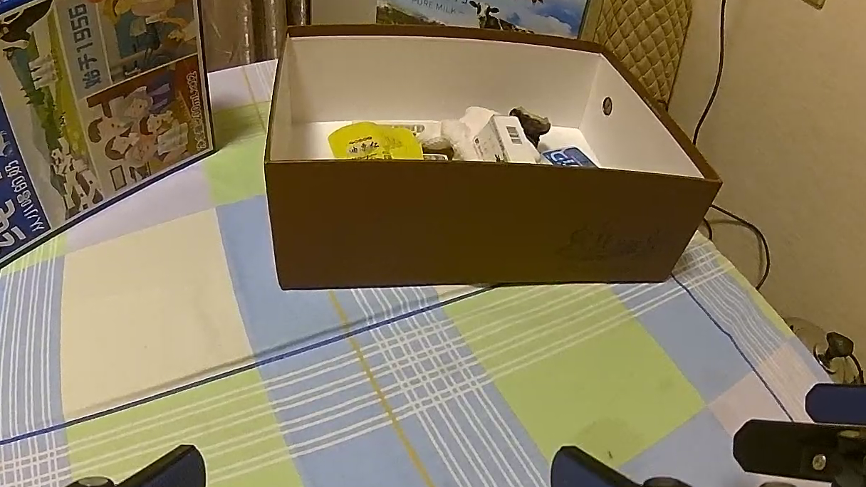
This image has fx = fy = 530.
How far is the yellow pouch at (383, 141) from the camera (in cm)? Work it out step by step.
Actual span ≈ 8.2 cm
Endpoints: (327, 141), (418, 141)
Span in pixels = 418 - 327 = 91 px
Depth = focal length · actual span / span in pixels = 530 · 8.2 / 91 = 47.8 cm
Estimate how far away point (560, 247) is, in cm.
38.7
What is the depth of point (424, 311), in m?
0.400
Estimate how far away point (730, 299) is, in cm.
42.5
